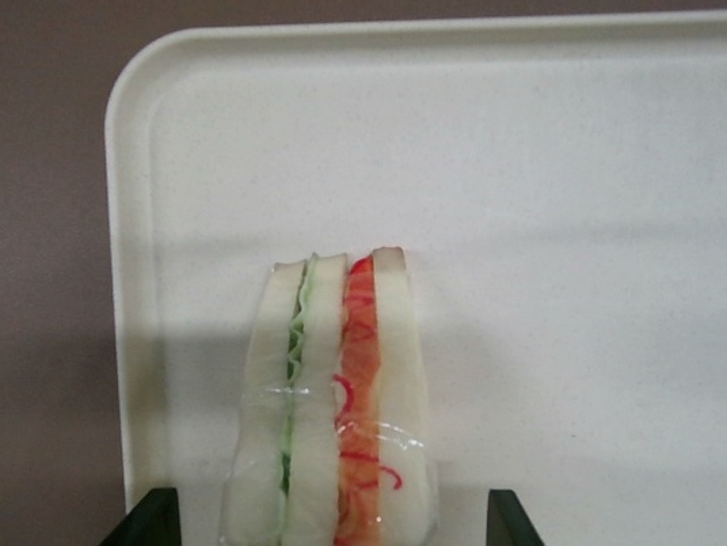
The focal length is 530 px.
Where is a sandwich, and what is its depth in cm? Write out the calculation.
Position in the image: (332, 401)
Edges: (239, 442), (430, 455)
Span in pixels = √((430 − 239)² + (455 − 442)²) = 191 px
True span ≈ 5.0 cm
Distance = focal length × true span / span in pixels = 530 × 5.0 / 191 = 13.9 cm
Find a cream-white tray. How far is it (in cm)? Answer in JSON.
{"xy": [590, 238], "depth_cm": 18.9}
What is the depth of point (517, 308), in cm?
19.2
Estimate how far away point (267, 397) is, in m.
0.15
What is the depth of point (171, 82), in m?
0.19
